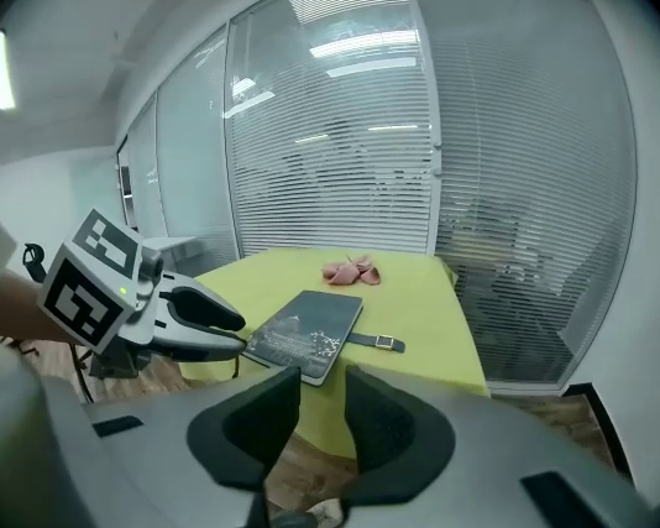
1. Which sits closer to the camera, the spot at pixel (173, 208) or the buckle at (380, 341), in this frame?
the buckle at (380, 341)
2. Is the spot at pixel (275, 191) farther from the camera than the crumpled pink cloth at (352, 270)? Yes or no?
yes
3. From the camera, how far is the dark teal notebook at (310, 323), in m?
0.30 metres
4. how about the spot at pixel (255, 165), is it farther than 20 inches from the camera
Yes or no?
yes
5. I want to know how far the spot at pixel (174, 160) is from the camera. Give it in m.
1.12 metres
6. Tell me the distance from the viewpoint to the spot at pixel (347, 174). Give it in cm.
73 centimetres
